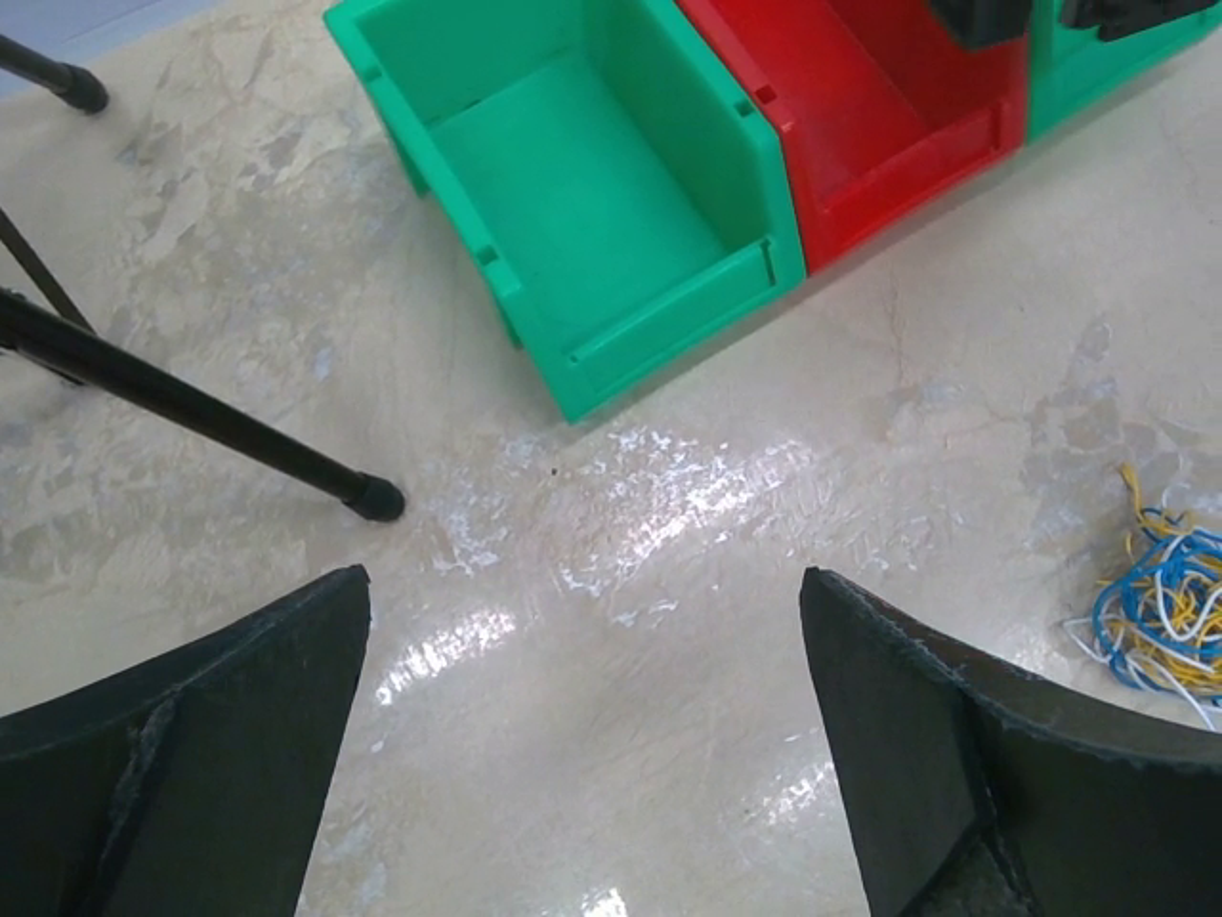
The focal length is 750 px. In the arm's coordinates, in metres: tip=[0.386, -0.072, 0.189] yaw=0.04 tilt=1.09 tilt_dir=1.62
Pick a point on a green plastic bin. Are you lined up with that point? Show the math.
Green plastic bin: pixel (604, 170)
Spot straight below the gripper: (610, 621)
Error right in the image ≈ -0.004 m
Error up in the image ≈ 0.210 m
Image right, in the arm's axes = (cos(yaw), sin(yaw)) = (cos(0.04), sin(0.04)) = (0.999, 0.040)
Image up, in the arm's axes = (-sin(yaw), cos(yaw)) = (-0.040, 0.999)
Move = error right * image right + error up * image up = -0.004 * (0.999, 0.040) + 0.210 * (-0.040, 0.999) = (-0.012, 0.210) m
New position = tip + move = (0.386, -0.072) + (-0.012, 0.210) = (0.374, 0.138) m
Distance to move = sqrt((-0.012)^2 + 0.210^2) = 0.210 m
Lined up (within 0.02 m)? 0.210 >= 0.02, so no
